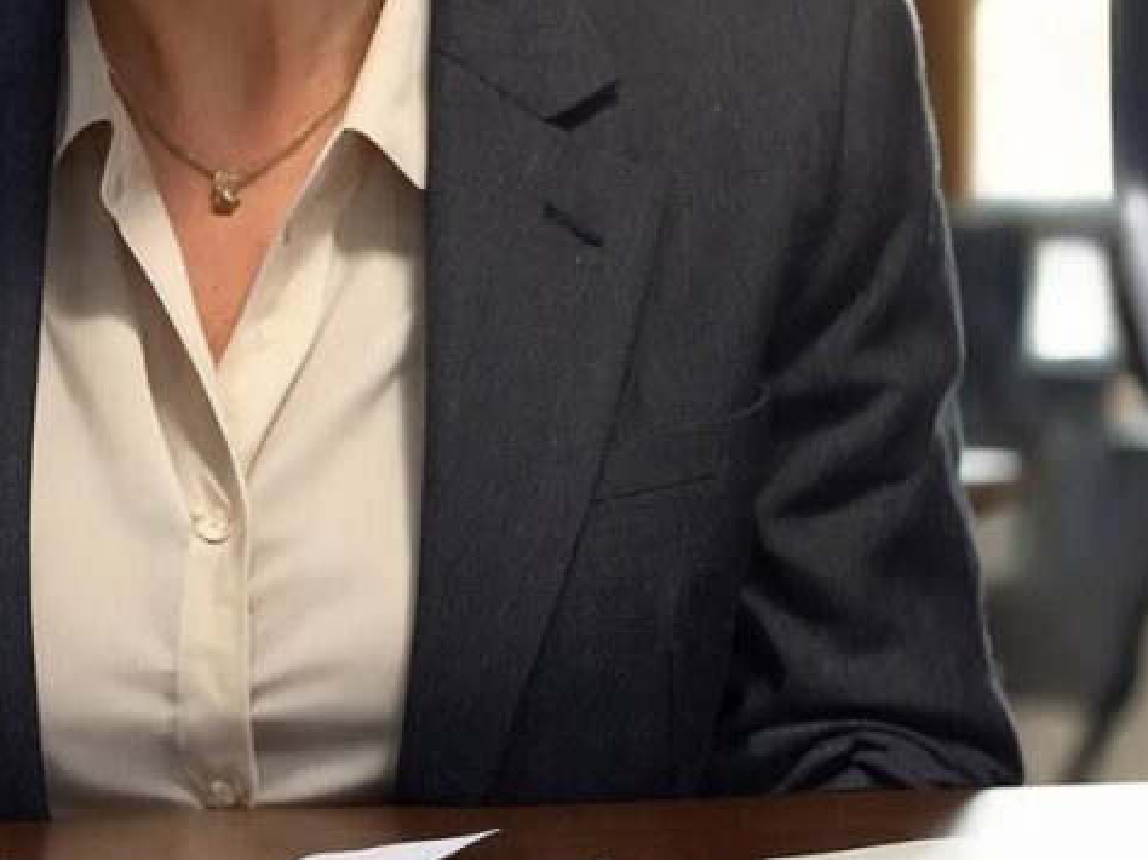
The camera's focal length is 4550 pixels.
[INFO] the spot at [173, 231] camera range: 163 cm
[INFO] the gold necklace distance to camera: 165 cm
[INFO] the spot at [342, 393] camera depth: 159 cm
[INFO] the gold necklace located at [224, 175] → the spot at [173, 231] length: 4 cm
[INFO] depth of the spot at [841, 233]: 161 cm
